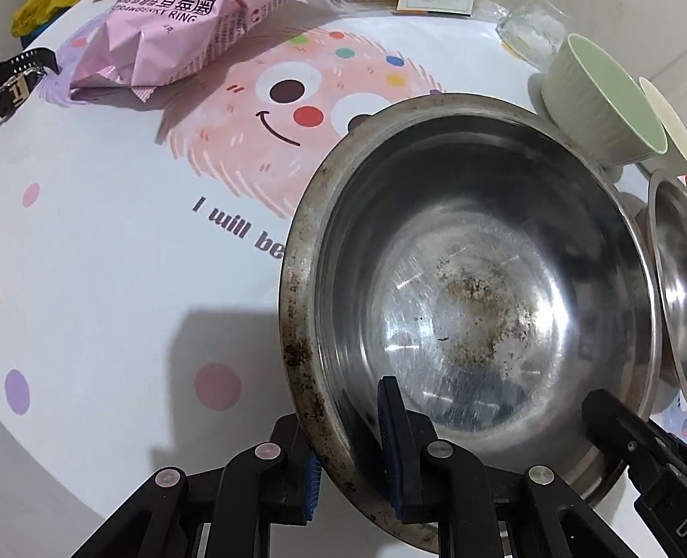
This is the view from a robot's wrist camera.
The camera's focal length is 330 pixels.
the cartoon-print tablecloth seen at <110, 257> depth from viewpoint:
5.1 inches
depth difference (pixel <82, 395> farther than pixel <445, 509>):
2.2 inches
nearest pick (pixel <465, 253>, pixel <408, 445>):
Pixel <408, 445>
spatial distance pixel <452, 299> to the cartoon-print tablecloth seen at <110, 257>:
6.4 inches
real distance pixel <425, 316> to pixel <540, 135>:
3.8 inches
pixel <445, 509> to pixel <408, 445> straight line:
0.8 inches
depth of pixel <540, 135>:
4.6 inches
